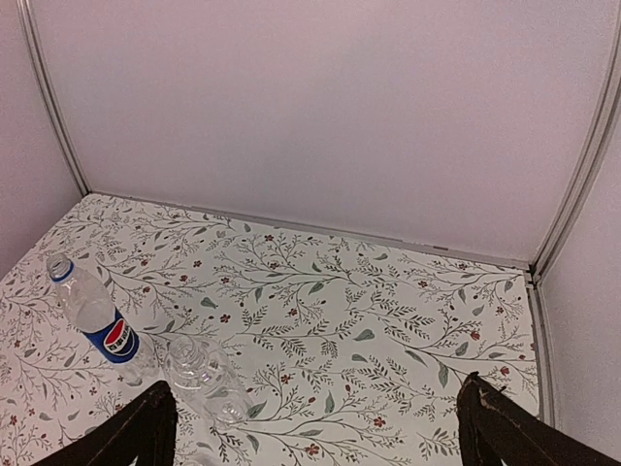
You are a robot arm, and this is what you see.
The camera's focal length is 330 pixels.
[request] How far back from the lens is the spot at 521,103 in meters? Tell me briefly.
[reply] About 0.400 m from the camera.
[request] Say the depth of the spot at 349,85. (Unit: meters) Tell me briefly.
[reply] I'd estimate 0.472 m.
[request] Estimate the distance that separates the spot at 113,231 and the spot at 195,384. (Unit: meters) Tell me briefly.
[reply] It comes to 0.548 m.
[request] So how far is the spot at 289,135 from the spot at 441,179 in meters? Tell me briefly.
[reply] It comes to 0.272 m.
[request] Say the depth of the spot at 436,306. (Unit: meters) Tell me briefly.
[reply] Roughly 0.499 m.
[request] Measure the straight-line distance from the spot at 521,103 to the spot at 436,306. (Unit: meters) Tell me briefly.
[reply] Best guess: 0.345 m.
